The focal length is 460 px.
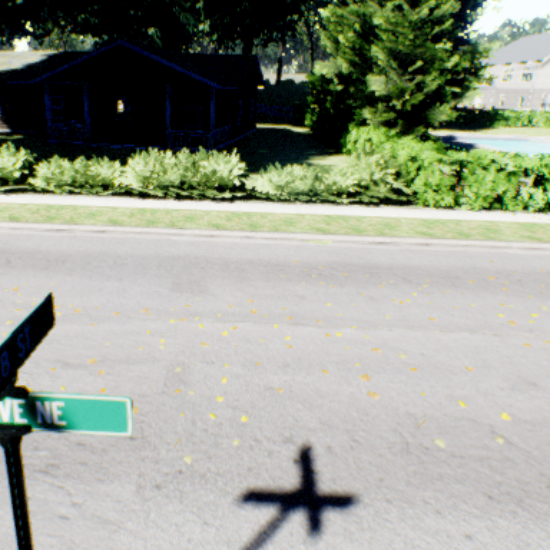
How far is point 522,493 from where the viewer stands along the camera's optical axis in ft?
15.6

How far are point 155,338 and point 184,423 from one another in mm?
1840

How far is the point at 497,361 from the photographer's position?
6.89m

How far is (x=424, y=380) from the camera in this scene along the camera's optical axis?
631cm

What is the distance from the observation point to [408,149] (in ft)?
53.1

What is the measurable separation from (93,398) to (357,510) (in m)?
3.34

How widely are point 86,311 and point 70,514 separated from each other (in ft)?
12.4

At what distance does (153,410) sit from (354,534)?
241 centimetres

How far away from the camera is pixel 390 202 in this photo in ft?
49.9

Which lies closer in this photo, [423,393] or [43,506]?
[43,506]

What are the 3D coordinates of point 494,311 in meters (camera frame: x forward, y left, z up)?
(8.41, -3.69, -0.57)

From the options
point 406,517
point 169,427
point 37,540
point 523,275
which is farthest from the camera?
point 523,275

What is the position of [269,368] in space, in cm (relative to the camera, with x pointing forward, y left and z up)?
(624, 10, -121)

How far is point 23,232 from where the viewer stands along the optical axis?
34.9 ft

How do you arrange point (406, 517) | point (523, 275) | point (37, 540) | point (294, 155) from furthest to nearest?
point (294, 155), point (523, 275), point (406, 517), point (37, 540)

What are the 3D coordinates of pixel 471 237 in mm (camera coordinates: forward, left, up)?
(12159, -4892, 1026)

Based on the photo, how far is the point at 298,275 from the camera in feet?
30.5

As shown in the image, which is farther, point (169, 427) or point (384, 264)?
point (384, 264)

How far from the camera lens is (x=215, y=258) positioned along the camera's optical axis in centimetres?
987

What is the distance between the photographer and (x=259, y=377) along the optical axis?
238 inches

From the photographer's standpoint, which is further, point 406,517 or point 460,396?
point 460,396

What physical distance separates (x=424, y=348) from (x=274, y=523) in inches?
148

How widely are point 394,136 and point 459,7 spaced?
95.1 ft
